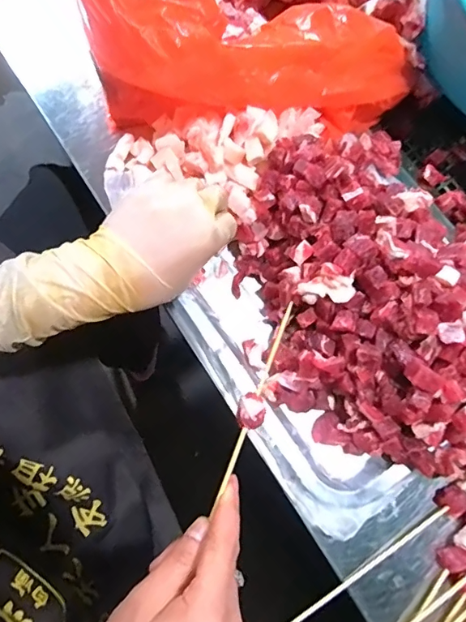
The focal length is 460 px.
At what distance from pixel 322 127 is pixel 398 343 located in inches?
7.72

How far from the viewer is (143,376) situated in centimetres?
80.0

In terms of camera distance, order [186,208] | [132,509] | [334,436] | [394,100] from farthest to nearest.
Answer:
[132,509] > [394,100] > [334,436] > [186,208]

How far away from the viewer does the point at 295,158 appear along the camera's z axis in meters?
0.343

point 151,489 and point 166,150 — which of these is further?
point 151,489

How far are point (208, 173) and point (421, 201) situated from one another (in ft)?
0.550

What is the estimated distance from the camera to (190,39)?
288 millimetres

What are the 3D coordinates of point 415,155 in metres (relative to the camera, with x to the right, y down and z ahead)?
(0.173, -0.150, 0.449)

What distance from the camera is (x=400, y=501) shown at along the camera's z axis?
1.181 feet

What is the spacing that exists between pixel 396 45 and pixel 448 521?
14.55 inches

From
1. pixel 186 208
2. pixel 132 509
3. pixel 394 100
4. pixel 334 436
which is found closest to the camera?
pixel 186 208

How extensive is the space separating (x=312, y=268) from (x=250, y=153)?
105 mm

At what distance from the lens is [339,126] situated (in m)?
0.390

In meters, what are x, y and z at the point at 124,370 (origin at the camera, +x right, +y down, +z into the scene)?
(-0.185, 0.099, 0.773)

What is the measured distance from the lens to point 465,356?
12.59 inches

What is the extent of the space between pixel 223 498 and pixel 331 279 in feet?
0.511

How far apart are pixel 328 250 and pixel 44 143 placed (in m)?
0.849

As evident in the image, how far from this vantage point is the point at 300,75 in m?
0.350

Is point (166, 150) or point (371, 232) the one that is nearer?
point (371, 232)

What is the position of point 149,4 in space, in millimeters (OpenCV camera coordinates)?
(-58, -214, 303)

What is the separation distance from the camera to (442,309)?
0.312m

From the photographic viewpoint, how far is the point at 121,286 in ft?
0.938

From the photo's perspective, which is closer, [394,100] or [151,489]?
[394,100]
